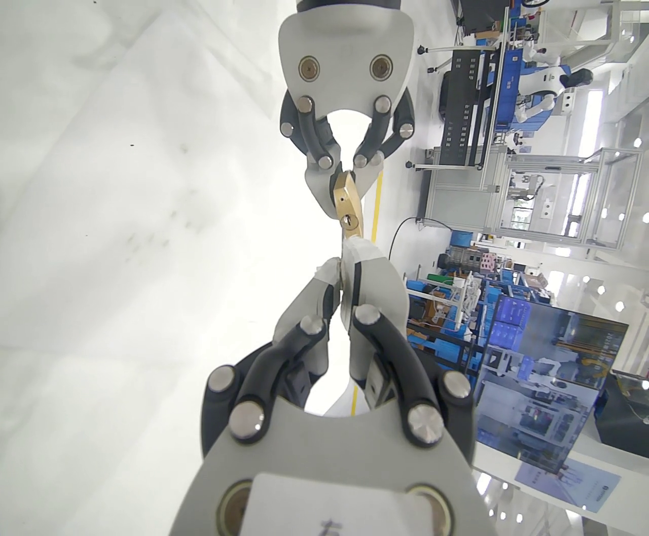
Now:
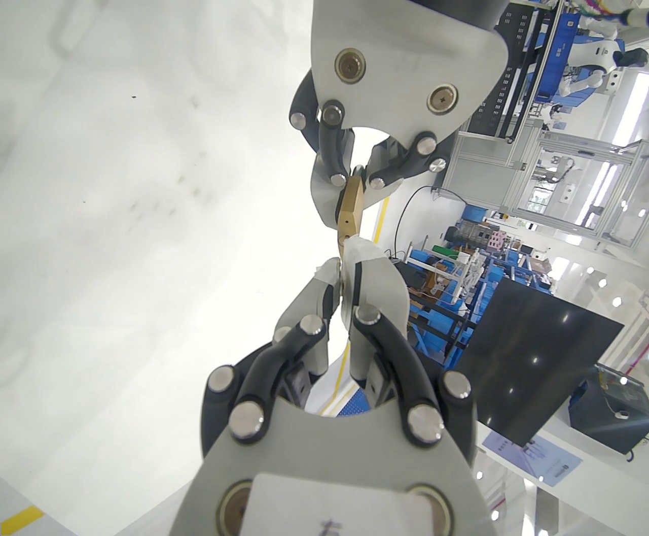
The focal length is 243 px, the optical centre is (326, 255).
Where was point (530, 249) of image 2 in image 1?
[523, 267]
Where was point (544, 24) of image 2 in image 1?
[492, 63]
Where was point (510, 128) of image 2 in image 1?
[478, 156]
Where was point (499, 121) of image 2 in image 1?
[466, 152]
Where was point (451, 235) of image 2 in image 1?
[442, 262]
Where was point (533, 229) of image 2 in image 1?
[521, 247]
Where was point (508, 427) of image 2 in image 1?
[538, 455]
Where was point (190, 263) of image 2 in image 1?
[184, 293]
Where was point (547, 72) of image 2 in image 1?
[501, 104]
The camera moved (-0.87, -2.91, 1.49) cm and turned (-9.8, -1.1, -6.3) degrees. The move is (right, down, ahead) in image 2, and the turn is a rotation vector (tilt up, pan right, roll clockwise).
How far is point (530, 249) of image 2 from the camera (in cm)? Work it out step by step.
Match in image 1: (523, 267)
Lens distortion: too large to triangulate
Depth by eye ~ 515.1 cm
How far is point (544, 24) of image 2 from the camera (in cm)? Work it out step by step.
Match in image 1: (492, 63)
Lens distortion: too large to triangulate
Depth by eye ~ 174.9 cm
